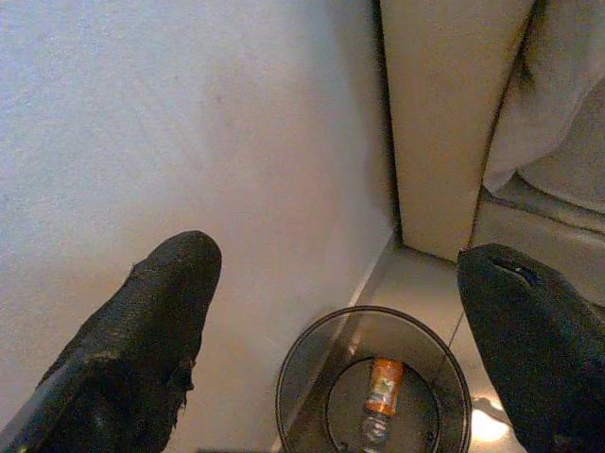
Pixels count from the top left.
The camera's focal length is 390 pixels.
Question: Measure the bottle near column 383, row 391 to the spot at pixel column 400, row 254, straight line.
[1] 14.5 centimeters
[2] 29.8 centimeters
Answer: 2

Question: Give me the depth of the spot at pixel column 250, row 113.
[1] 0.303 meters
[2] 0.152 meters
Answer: 1

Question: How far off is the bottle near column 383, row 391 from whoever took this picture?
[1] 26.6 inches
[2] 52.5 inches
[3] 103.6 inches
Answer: 1

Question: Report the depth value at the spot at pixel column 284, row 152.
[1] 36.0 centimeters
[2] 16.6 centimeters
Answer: 1

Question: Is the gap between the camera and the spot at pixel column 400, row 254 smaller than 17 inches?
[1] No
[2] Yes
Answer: 1

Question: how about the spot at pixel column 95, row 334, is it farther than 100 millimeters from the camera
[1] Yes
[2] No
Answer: 2

